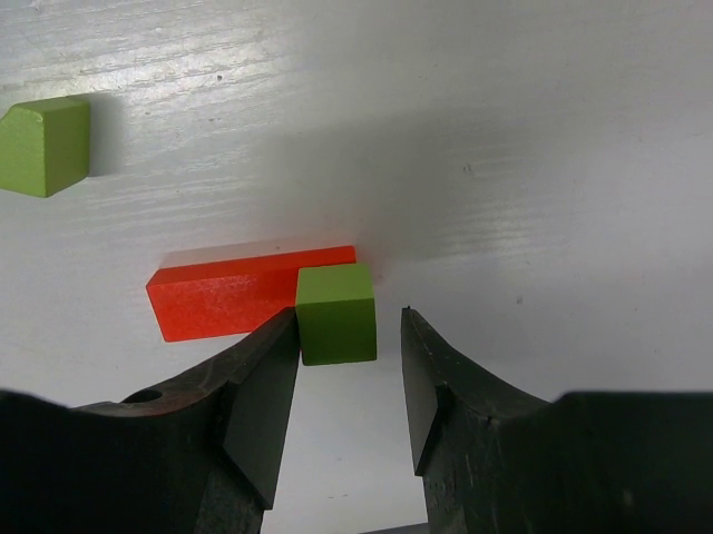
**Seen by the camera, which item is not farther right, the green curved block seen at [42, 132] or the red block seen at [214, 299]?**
The green curved block.

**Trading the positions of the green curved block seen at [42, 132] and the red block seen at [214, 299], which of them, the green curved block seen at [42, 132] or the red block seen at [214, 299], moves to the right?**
The green curved block.

